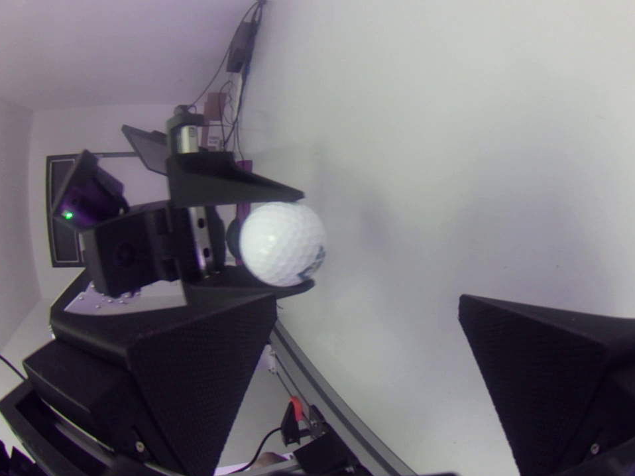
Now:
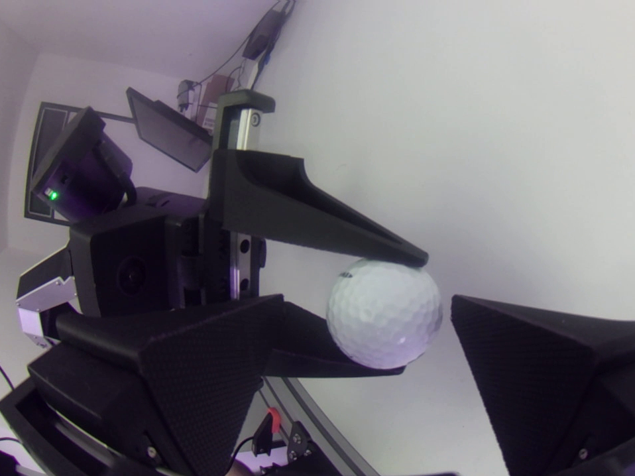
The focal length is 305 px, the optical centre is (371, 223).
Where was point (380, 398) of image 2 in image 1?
[379, 372]
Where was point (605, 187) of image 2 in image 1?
[545, 117]
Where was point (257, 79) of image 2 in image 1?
[243, 90]
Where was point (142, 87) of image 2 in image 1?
[137, 122]
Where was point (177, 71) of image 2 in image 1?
[169, 98]
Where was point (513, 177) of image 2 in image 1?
[453, 129]
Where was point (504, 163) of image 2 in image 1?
[444, 118]
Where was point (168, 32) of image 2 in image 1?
[151, 64]
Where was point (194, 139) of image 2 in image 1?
hidden
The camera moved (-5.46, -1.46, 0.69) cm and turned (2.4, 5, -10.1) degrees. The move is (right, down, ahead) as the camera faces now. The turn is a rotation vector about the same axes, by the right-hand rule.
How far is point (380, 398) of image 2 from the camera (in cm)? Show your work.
In image 1: (379, 372)
Lens distortion: too large to triangulate
Estimated depth ~ 27.3 cm
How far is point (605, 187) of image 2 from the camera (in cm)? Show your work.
In image 1: (545, 117)
Lens distortion: too large to triangulate
Estimated depth ~ 15.2 cm
